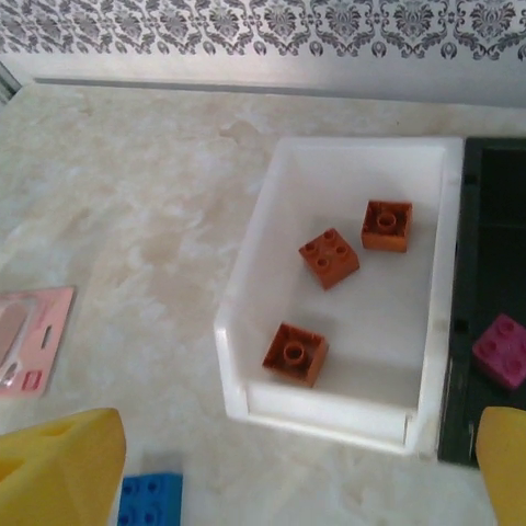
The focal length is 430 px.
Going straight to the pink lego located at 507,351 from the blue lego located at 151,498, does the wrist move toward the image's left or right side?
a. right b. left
a

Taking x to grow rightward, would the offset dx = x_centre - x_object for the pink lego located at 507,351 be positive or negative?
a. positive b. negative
b

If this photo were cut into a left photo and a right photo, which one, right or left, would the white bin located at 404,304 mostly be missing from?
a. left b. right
a

